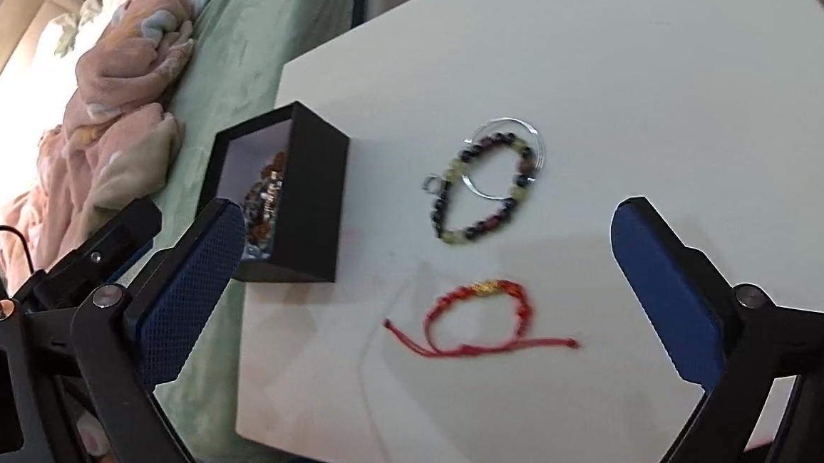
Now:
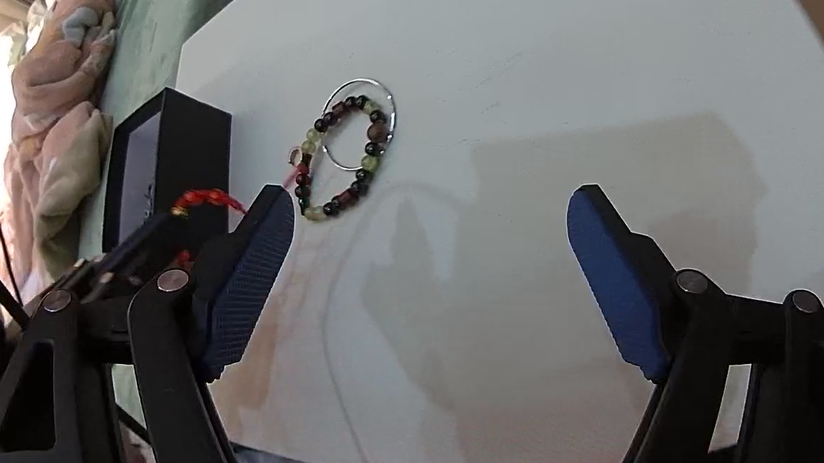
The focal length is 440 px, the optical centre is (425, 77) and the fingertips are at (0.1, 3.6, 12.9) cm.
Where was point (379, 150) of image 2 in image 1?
[528, 183]
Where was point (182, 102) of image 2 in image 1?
[311, 118]
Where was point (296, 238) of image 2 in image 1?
[421, 259]
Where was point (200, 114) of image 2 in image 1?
[325, 132]
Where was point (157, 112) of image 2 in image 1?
[276, 124]
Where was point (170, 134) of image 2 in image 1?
[298, 147]
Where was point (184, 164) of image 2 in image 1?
[308, 178]
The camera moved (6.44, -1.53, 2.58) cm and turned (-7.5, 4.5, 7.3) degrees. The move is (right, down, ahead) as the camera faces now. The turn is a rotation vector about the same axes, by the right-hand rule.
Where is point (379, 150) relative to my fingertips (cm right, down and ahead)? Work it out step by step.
Match in image 1: (528, 183)
Lens distortion: small
With the camera's turn undone = (528, 183) rotated by (7.5, -4.5, -7.3) degrees = (499, 111)
Parallax in x = 499 - 379 = 120 px
Pixels from centre = 499 - 425 = 74 px
Depth = (focal length * move right - pixels from centre * move ahead) / parallax = (440 * 6.44 - 74 * 2.58) / 120 = (2833.6 - 190.92) / 120 = 2642.68 / 120 = 22.0 cm
Right of the camera = (x - centre x) * depth / focal length = (379 - 425) * 22.0 / 440 = -2.3 cm
Down from the camera = (y - centre y) * depth / focal length = (150 - 77) * 22.0 / 440 = 3.6 cm
From the fingertips = (right, down, depth) - fingertips = (-2.3, 3.6, 22.0) - (0.1, 3.6, 12.9) = (-2.4, 0.0, 9.1) cm
Is that point where the fingertips would close? no
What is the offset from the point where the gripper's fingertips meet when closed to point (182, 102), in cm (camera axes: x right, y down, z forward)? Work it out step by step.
Match in image 1: (311, 118)
Lens distortion: too large to triangulate
Estimated depth ≈ 26.8 cm
Right of the camera ≈ -16.6 cm
Down from the camera ≈ 1.7 cm
From the fingertips = (right, down, depth) - fingertips = (-16.6, 1.7, 26.8) - (0.1, 3.6, 12.9) = (-16.7, -1.9, 13.9) cm
Is that point where the fingertips would close? no
